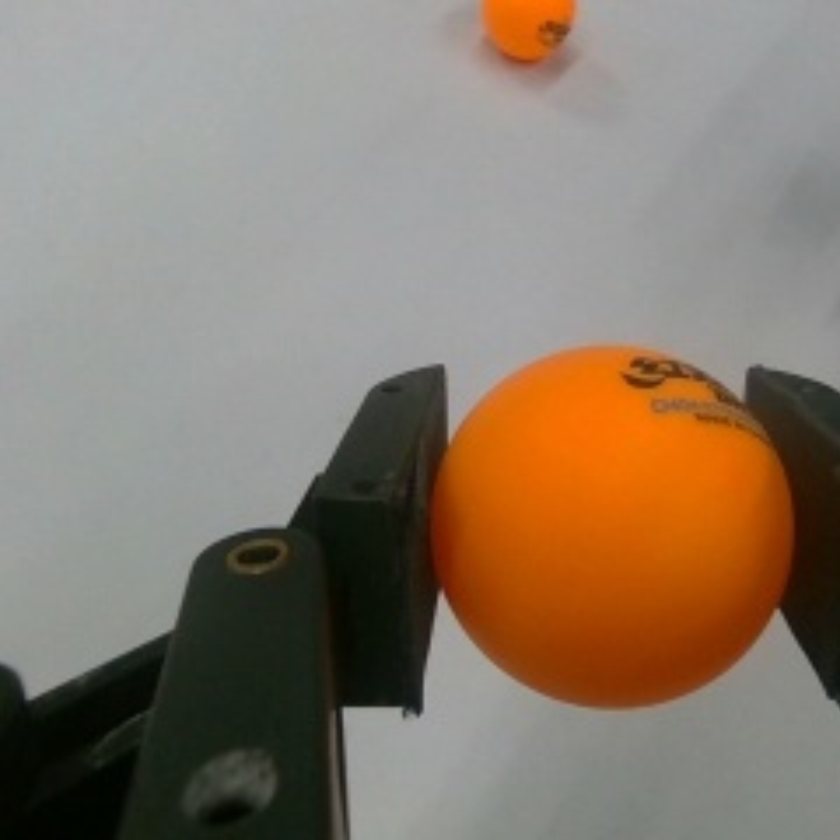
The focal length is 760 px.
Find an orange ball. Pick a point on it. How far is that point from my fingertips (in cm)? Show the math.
Where the fingertips would meet: at (585, 433), depth ≈ 11.2 cm
Orange ball: at (614, 498), depth ≈ 7.8 cm
Ahead = object depth - fingertip depth = 7.8 - 11.2 = -3.4 cm
Right of the fingertips ≈ 0.0 cm
Down from the fingertips ≈ 0.6 cm
Total distance = √(ahead² + right² + down²) = √((-3.4)² + 0.0² + 0.6²) = 3.5 cm
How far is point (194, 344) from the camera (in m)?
0.251
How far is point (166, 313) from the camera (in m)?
0.255
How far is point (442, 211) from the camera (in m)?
0.291
